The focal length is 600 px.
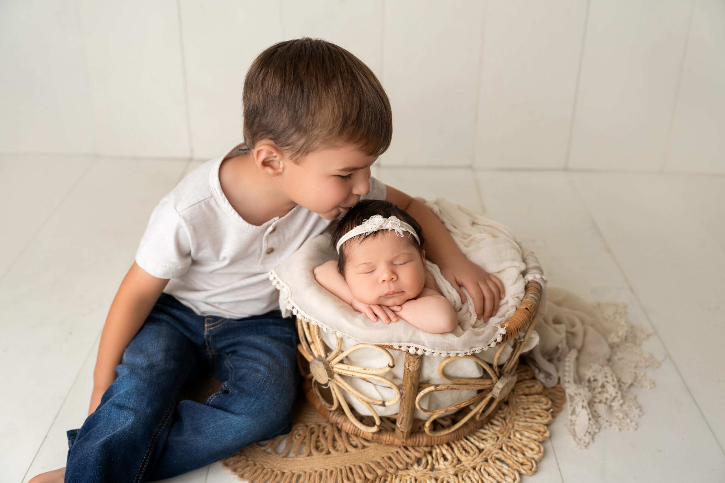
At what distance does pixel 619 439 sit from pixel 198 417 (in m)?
0.78

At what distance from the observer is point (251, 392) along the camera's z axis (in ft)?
3.49

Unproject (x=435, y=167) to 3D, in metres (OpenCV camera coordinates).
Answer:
(0.27, -0.27, 2.17)

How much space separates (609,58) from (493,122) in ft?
1.40

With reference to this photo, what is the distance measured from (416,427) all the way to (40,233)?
124cm

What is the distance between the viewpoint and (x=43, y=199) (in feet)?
6.18

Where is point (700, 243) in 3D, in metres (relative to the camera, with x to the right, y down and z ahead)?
(0.99, 0.01, 1.75)

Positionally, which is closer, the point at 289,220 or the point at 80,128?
the point at 289,220

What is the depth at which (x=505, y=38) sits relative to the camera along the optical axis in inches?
77.6

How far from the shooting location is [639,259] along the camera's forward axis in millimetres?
1666

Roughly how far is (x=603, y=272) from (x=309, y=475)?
3.21 ft

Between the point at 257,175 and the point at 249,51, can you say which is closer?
the point at 257,175

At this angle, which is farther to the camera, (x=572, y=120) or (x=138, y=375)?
(x=572, y=120)

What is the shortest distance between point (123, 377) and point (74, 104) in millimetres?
1444

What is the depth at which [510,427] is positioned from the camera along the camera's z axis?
1.14 m

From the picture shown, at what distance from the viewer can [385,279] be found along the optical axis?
0.99 m

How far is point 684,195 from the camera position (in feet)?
6.67

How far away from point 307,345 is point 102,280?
0.69 m

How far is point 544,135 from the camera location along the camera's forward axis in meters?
2.13

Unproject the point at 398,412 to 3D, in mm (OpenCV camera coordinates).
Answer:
(63, 298, 1041)

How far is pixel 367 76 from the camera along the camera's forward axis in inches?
37.1
